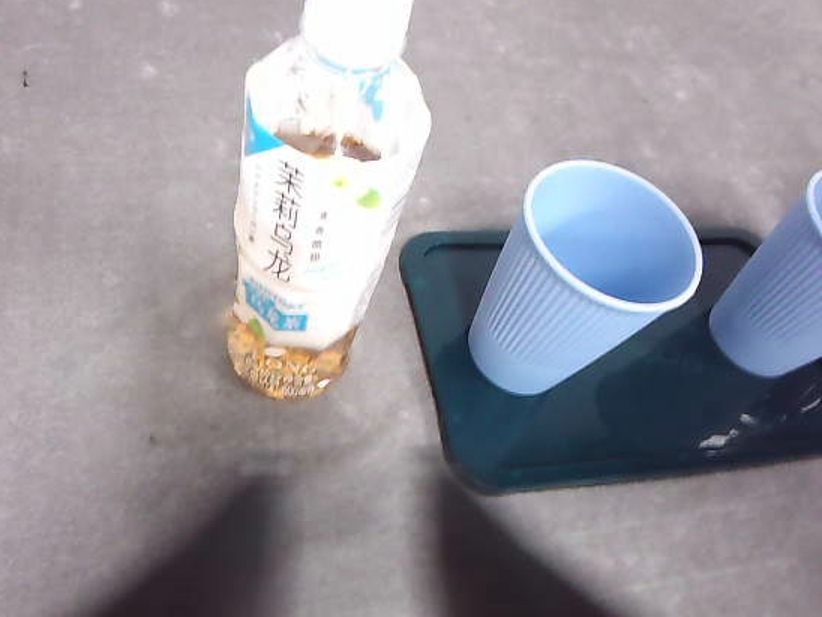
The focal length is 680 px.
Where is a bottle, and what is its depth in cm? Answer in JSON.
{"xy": [336, 113], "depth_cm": 21.2}
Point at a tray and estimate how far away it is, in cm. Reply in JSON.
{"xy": [660, 406], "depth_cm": 38.4}
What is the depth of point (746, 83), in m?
0.59
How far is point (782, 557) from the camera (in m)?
0.35
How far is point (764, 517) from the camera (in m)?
0.36
